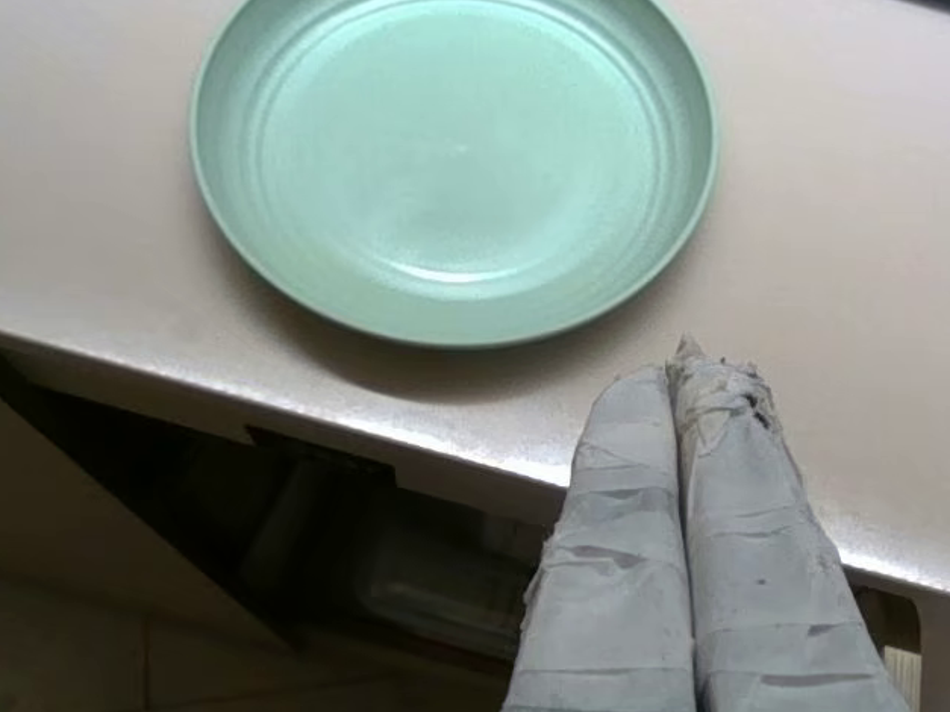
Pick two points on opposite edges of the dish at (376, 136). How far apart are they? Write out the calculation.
Real span ≈ 20.2 cm
Opposite edges: (190, 136), (717, 136)
Span in the image = 717 - 190 = 527 px
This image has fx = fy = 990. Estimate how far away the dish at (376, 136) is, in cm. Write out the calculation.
Distance from the camera = focal length * real span / span in the image = 990 * 20.2 / 527 = 37.9 cm
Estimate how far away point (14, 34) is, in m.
0.405
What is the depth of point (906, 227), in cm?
41.6
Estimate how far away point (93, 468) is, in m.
0.537
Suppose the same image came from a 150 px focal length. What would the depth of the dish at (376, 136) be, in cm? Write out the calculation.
Distance from the camera = focal length * real span / span in the image = 150 * 20.2 / 527 = 5.7 cm
